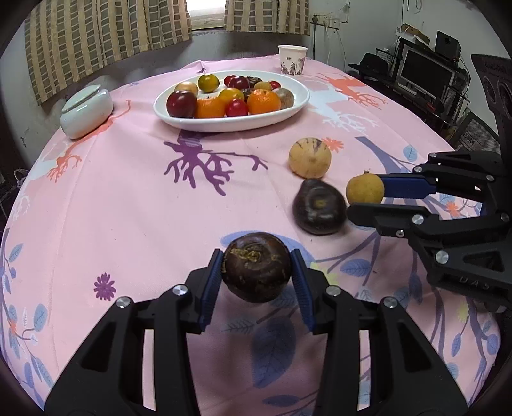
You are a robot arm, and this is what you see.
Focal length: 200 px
How far off is the paper cup near (x=293, y=59) from the dark brown round fruit near (x=256, y=267)? Roughly is fine.
46 centimetres
Quick check: width of the dark brown round fruit? Roughly is fine.
4 centimetres
How far are the round worktop near (x=127, y=198) and the white oval plate near (x=297, y=95) from each other? Roughly is fine.
30 centimetres
